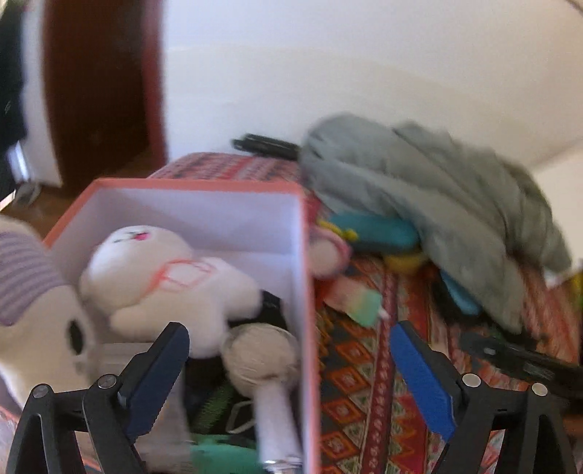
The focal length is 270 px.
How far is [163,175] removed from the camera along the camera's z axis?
1.907ft

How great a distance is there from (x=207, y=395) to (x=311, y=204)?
1.335ft

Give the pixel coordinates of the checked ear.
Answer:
(32,310)

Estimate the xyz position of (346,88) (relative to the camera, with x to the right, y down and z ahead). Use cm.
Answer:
(13.9, -39.8, 59.5)

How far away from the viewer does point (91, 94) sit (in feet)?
3.36

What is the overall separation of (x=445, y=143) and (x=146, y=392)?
2.065ft

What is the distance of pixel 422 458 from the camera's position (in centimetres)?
20.0

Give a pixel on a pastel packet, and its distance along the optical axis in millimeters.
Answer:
(357, 299), 357 millimeters

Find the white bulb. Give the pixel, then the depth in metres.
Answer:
[273, 423], 0.165 metres

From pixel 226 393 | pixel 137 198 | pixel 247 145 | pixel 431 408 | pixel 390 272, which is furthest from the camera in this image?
pixel 247 145

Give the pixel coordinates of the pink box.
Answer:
(306, 291)

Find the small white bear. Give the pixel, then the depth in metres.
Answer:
[156, 277], 0.247 metres

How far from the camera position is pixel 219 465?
14.0 cm

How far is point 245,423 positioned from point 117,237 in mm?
233

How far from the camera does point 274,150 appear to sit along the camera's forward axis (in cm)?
71.4

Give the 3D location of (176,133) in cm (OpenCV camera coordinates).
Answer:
(-37.8, -37.2, 78.9)

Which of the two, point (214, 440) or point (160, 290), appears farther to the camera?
point (160, 290)

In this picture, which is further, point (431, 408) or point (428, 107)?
point (428, 107)

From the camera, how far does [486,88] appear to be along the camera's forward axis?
0.47 metres

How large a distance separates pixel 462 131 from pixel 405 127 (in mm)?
185

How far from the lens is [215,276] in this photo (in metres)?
0.27

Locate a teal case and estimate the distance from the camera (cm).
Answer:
[374,229], 42.5 cm

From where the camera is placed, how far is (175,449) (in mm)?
142
